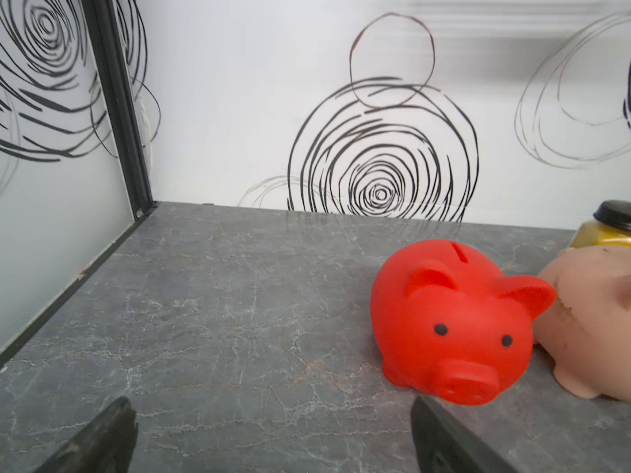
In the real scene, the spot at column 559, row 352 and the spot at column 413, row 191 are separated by 13 inches, point to point.
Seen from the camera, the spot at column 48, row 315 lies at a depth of 11 inches.
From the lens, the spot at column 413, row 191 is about 22 inches away.
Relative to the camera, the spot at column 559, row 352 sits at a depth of 11 inches.
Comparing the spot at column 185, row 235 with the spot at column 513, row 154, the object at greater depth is the spot at column 513, row 154.
